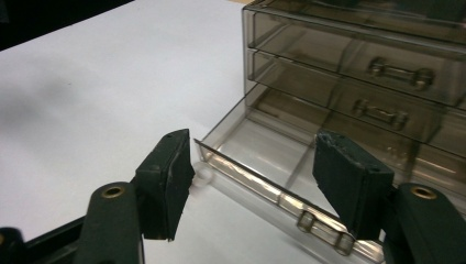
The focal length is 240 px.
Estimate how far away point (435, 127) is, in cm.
15.4
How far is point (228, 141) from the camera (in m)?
0.227
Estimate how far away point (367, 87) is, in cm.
16.5
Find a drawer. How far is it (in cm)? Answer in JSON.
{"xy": [276, 72], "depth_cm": 20.4}
